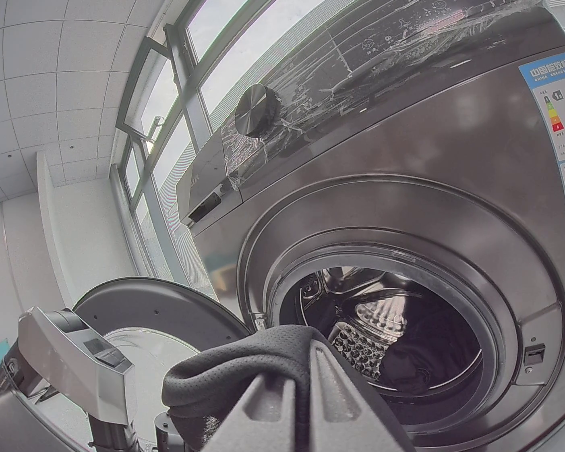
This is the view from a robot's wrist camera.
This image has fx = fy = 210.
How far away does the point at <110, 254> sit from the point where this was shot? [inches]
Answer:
~117.3 inches
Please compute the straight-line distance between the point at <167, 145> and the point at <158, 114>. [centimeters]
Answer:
~40.4 centimeters
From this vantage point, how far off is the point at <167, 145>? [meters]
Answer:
~2.061 meters
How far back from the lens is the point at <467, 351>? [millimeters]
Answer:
~243 millimeters
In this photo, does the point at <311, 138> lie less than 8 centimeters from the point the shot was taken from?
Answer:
no
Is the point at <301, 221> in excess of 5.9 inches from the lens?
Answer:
yes
